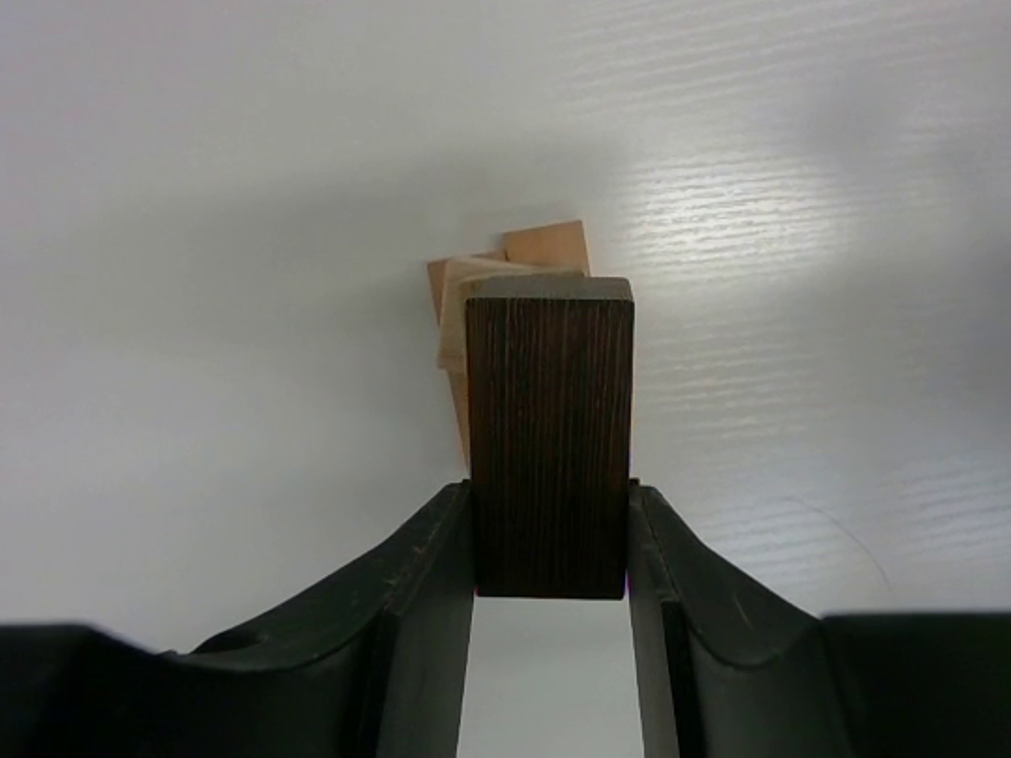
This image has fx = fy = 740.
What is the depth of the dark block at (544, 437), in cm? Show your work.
True size ≈ 3.0 cm
Endpoints: (470, 437), (630, 437)
Size in the image = 630 - 470 = 160 px
Distance from the camera = focal length × true size / size in the image = 740 × 3.0 / 160 = 13.9 cm
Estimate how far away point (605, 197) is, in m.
0.23
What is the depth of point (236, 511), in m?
0.26
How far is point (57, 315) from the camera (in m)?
0.24
